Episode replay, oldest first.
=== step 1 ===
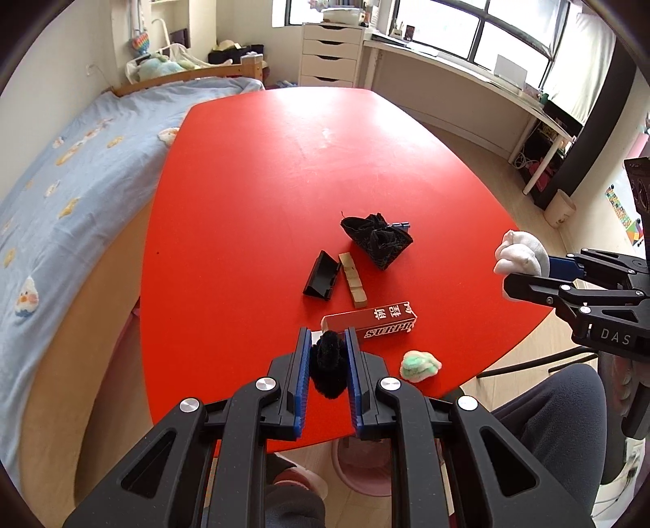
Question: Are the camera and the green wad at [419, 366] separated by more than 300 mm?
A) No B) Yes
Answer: A

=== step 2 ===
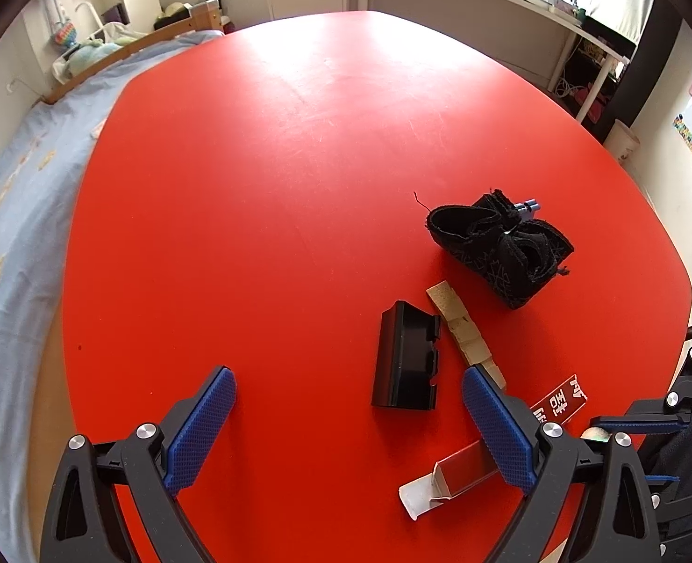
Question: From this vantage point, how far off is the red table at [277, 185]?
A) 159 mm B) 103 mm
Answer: A

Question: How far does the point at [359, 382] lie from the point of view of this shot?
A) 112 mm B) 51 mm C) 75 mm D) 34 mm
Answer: A

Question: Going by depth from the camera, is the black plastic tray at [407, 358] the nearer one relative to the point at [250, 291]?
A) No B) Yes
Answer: B

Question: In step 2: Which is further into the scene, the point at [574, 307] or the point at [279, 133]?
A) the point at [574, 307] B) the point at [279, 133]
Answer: B

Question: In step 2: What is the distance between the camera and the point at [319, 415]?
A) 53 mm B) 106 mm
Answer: B

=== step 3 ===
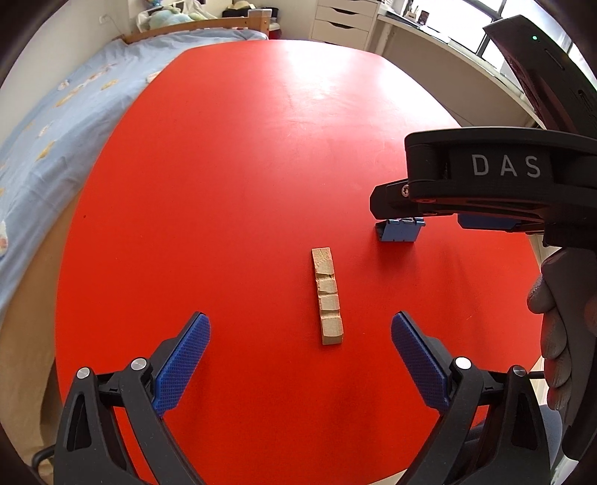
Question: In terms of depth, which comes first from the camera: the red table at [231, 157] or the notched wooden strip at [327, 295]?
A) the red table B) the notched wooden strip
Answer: B

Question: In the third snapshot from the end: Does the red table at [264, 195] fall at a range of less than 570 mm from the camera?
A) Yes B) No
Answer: A

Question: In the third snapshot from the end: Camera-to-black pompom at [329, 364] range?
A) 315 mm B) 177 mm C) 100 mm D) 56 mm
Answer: C

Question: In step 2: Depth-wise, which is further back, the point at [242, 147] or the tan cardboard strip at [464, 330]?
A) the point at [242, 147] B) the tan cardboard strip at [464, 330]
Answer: A

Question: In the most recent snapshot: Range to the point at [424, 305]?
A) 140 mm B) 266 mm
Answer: A

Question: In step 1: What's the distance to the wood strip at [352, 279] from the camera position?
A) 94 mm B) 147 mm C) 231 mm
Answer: C

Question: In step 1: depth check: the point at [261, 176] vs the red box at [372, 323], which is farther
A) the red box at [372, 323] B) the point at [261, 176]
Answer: B

